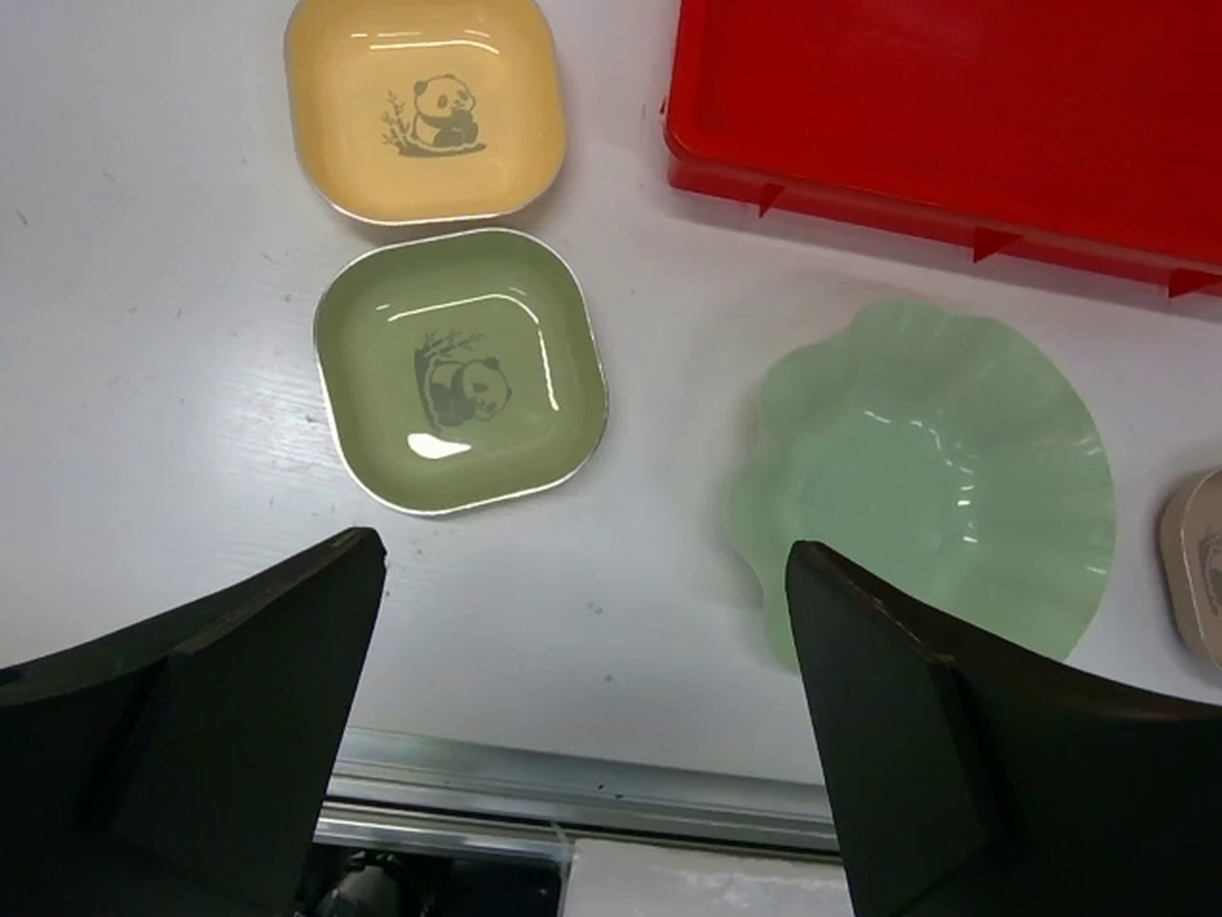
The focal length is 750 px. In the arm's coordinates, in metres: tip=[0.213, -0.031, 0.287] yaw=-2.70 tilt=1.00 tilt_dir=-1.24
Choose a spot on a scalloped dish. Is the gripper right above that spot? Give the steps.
Scalloped dish: at (927, 478)
Spot straight below the gripper: (515, 545)
Error right in the image ~ 0.252 m
Error up in the image ~ 0.044 m
Image right, in the arm's axes = (cos(yaw), sin(yaw)) = (cos(-2.70), sin(-2.70)) = (-0.904, -0.427)
Image up, in the arm's axes = (-sin(yaw), cos(yaw)) = (0.427, -0.904)
Move = error right * image right + error up * image up = 0.252 * (-0.904, -0.427) + 0.044 * (0.427, -0.904) = (-0.209, -0.147) m
New position = tip + move = (0.213, -0.031) + (-0.209, -0.147) = (0.004, -0.178) m
Length of the move = sqrt((-0.209)**2 + (-0.147)**2) = 0.256 m
Lined up (within 0.02 m)? 0.256 >= 0.02, so no
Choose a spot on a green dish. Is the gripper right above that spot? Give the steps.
Green dish: at (461, 371)
Spot straight below the gripper: (515, 545)
Error right in the image ~ -0.033 m
Error up in the image ~ 0.097 m
Image right, in the arm's axes = (cos(yaw), sin(yaw)) = (cos(-2.70), sin(-2.70)) = (-0.904, -0.427)
Image up, in the arm's axes = (-sin(yaw), cos(yaw)) = (0.427, -0.904)
Move = error right * image right + error up * image up = -0.033 * (-0.904, -0.427) + 0.097 * (0.427, -0.904) = (0.071, -0.074) m
New position = tip + move = (0.213, -0.031) + (0.071, -0.074) = (0.284, -0.105) m
Length of the move = sqrt(0.071**2 + (-0.074)**2) = 0.103 m
Lined up (within 0.02 m)? 0.103 >= 0.02, so no
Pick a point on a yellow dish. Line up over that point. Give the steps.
Yellow dish: at (424, 106)
Spot straight below the gripper: (515, 545)
Error right in the image ~ -0.058 m
Error up in the image ~ 0.251 m
Image right, in the arm's axes = (cos(yaw), sin(yaw)) = (cos(-2.70), sin(-2.70)) = (-0.904, -0.427)
Image up, in the arm's axes = (-sin(yaw), cos(yaw)) = (0.427, -0.904)
Move = error right * image right + error up * image up = -0.058 * (-0.904, -0.427) + 0.251 * (0.427, -0.904) = (0.160, -0.202) m
New position = tip + move = (0.213, -0.031) + (0.160, -0.202) = (0.373, -0.233) m
Length of the move = sqrt(0.160**2 + (-0.202)**2) = 0.258 m
Lined up before moving (within 0.02 m)? 0.258 >= 0.02, so no
